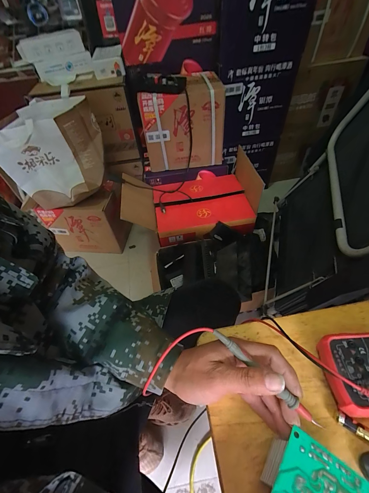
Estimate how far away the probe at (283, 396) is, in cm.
24.5
